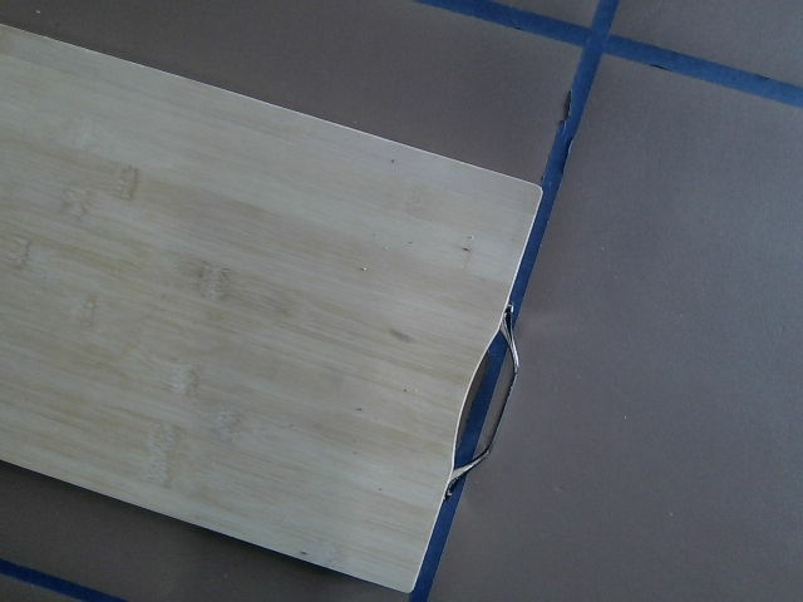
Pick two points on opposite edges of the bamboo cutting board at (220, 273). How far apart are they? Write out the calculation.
Actual size ≈ 24.1 cm
Endpoints: (149, 508), (272, 105)
Size in the image = √((272 - 149)² + (508 - 105)²) = 421 px
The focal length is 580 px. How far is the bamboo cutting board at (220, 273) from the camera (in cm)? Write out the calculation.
Distance = focal length · actual size / size in the image = 580 · 24.1 / 421 = 33.2 cm
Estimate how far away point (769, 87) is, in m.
0.311
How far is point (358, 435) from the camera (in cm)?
32.6
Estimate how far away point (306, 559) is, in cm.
33.5
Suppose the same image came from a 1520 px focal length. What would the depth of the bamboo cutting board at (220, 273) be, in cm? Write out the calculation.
Distance = focal length · actual size / size in the image = 1520 · 24.1 / 421 = 87.0 cm
